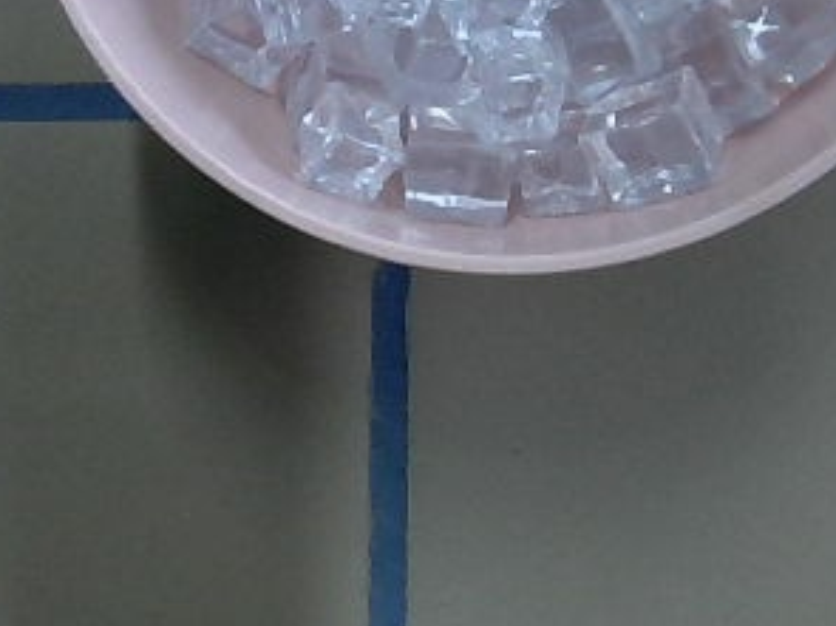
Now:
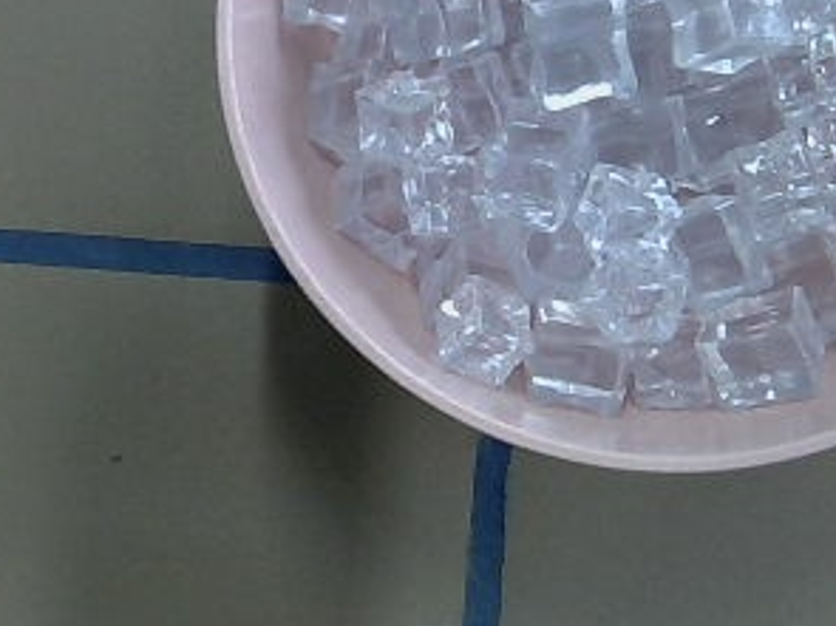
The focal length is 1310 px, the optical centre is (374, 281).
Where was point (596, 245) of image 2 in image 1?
[462, 35]
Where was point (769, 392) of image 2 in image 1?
[666, 186]
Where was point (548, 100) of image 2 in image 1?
out of view
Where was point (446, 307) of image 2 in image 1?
[307, 120]
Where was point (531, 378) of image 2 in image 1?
[406, 191]
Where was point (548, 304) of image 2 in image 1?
[422, 111]
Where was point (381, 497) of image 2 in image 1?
[274, 340]
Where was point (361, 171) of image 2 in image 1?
out of view
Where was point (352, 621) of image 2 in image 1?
[253, 473]
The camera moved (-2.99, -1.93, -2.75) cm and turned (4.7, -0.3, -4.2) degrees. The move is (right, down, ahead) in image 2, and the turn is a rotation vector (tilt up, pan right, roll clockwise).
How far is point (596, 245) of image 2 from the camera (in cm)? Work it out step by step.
Same point in image 1: (462, 35)
Lens distortion: small
With the camera's turn undone = (462, 35) rotated by (-4.7, 0.3, 4.2) degrees = (481, 152)
Disparity in x = 481 − 596 = -115 px
Pixels from centre = 481 − 374 = 107 px
Depth = (focal length × move right − pixels from centre × move ahead) / disparity = (1310 × (-2.99) − 107 × (-2.75)) / (-115) = (-3916.9 − (-294.25)) / (-115) = -3622.65 / (-115) = 31.5 cm
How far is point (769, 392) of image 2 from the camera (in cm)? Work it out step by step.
Same point in image 1: (666, 186)
Lens distortion: small
With the camera's turn undone = (666, 186) rotated by (-4.7, 0.3, 4.2) degrees = (675, 315)
Disparity in x = 675 − 769 = -94 px
Pixels from centre = 675 − 374 = 301 px
Depth = (focal length × move right − pixels from centre × move ahead) / disparity = (1310 × (-2.99) − 301 × (-2.75)) / (-94) = (-3916.9 − (-827.75)) / (-94) = -3089.15 / (-94) = 32.9 cm
